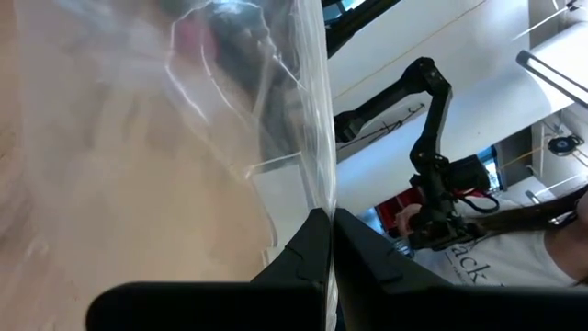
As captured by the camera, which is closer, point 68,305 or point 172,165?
point 68,305

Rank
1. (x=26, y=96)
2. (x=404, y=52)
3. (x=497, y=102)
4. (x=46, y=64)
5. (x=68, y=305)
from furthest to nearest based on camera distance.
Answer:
(x=404, y=52) → (x=497, y=102) → (x=46, y=64) → (x=26, y=96) → (x=68, y=305)

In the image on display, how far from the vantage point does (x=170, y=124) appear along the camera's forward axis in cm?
34.0

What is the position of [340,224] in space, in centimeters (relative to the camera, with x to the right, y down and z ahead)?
(1.3, 1.6, 8.6)

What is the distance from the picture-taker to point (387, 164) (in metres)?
2.51

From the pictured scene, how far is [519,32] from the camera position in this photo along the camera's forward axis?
9.624 feet

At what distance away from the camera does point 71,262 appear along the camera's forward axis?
20.6cm

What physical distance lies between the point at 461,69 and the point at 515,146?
4.501 feet

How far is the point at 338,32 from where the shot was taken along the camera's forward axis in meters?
0.64

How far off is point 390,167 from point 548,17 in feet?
7.05

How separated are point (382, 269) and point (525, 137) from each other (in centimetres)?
453.8

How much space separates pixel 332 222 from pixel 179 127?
303 millimetres

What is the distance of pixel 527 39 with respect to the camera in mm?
2968

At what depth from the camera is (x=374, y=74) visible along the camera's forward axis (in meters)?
3.09

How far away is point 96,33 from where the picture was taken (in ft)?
1.04

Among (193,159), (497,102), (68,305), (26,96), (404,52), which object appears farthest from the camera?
(404,52)

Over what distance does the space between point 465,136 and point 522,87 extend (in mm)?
587

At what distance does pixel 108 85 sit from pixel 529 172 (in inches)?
193.56

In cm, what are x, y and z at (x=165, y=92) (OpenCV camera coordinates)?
(-15.5, -9.1, 35.1)

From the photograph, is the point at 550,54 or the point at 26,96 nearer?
the point at 26,96

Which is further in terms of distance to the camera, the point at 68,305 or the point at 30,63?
the point at 30,63

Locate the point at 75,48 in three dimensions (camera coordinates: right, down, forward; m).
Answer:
(-0.222, -0.122, 0.296)

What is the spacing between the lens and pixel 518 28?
2915 mm
